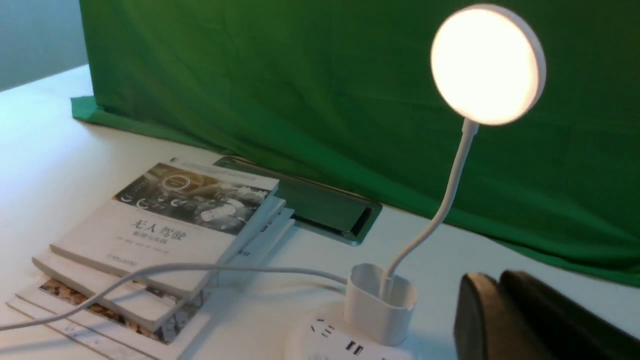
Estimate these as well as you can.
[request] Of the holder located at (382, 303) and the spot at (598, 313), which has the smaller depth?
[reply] The holder located at (382, 303)
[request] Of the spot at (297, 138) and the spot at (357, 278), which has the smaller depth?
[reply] The spot at (357, 278)
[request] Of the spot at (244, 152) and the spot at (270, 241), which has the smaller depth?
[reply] The spot at (270, 241)
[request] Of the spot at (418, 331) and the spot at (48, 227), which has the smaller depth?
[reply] The spot at (418, 331)
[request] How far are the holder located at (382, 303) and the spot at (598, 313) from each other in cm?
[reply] 31.0 cm
